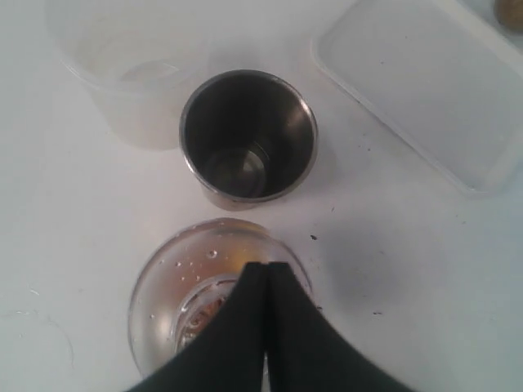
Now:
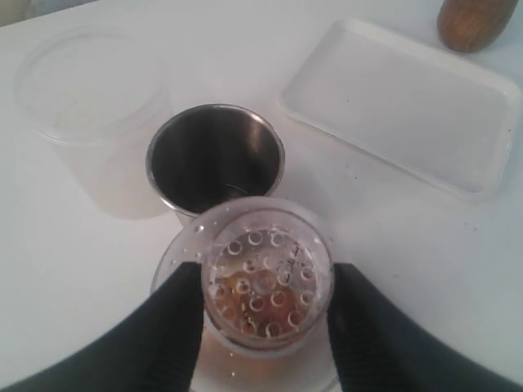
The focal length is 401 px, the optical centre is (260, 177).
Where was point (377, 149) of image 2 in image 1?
[397, 125]
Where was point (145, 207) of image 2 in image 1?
[161, 142]
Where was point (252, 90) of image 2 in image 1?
[287, 27]
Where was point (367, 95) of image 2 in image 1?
[403, 61]
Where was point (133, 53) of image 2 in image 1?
out of view
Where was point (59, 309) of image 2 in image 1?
[68, 225]
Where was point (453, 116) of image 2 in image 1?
[479, 104]
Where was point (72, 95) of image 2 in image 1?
[110, 32]
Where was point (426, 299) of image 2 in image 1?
[402, 279]
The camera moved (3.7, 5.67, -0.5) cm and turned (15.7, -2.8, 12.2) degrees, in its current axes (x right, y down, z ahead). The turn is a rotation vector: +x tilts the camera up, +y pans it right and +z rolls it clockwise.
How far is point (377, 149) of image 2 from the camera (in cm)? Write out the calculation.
Same point in image 1: (397, 125)
Lens distortion: small
Corrected for the turn = (397, 125) rotated by (-15.7, 2.8, -12.2) degrees = (415, 204)
Shift in y = 204 - 149 = 55 px
Pixels from centre = 204 - 177 = 27 px
Depth = (focal length * move down - pixels from centre * move ahead) / shift = (401 * 5.67 - 27 * (-0.5)) / 55 = (2273.67 - (-13.5)) / 55 = 2287.17 / 55 = 41.6 cm
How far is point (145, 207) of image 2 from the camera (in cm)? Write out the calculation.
Same point in image 1: (161, 142)
Lens distortion: small
Corrected for the turn = (161, 142) rotated by (-15.7, 2.8, -12.2) degrees = (186, 272)
Shift in y = 272 - 207 = 65 px
Pixels from centre = 272 - 177 = 95 px
Depth = (focal length * move down - pixels from centre * move ahead) / shift = (401 * 5.67 - 95 * (-0.5)) / 65 = (2273.67 - (-47.5)) / 65 = 2321.17 / 65 = 35.7 cm
